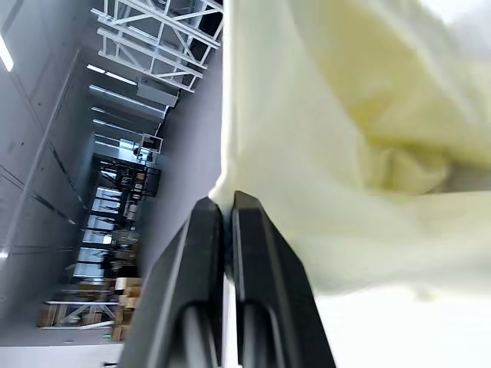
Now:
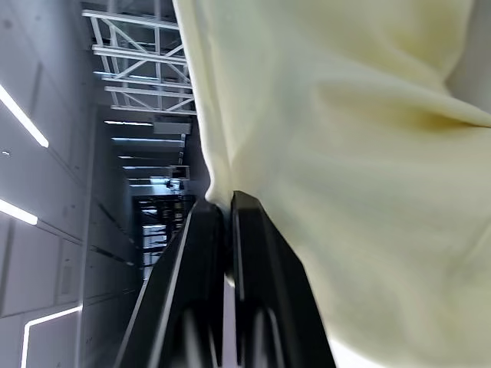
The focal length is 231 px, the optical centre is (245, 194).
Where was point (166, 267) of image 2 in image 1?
on the gripper
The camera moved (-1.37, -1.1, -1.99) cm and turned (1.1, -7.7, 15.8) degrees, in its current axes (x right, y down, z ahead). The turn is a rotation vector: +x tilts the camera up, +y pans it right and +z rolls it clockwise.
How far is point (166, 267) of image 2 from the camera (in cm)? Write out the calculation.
In image 1: it moves with the camera, so can't triangulate
Depth by eye ~ 6.0 cm
